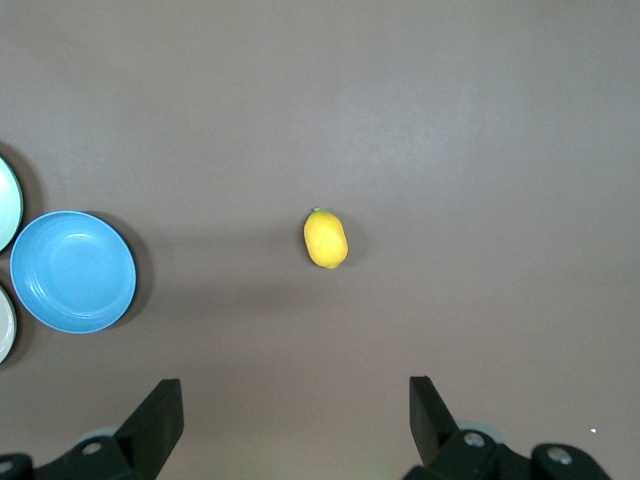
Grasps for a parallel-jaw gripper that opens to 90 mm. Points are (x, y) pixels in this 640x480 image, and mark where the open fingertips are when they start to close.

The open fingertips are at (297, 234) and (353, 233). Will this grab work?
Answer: Yes

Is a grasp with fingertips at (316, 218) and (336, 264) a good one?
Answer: No

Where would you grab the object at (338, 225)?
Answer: [[300, 246], [351, 231]]

